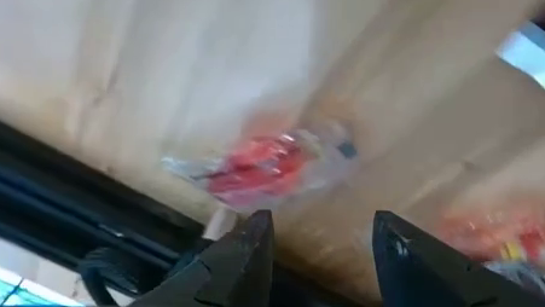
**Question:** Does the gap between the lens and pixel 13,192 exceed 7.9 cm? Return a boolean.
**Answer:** True

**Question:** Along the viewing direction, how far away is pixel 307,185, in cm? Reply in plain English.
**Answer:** From the lens, pixel 307,185 is about 16.3 cm away.

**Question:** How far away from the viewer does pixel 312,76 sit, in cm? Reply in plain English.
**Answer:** The camera sees pixel 312,76 at a depth of 13.0 cm.

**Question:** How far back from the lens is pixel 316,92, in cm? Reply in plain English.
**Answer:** From where the picture was taken, pixel 316,92 is about 13.3 cm away.

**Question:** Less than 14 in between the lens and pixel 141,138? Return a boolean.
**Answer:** True

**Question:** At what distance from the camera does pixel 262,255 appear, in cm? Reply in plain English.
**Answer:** Pixel 262,255 sits 8.2 cm from the camera.

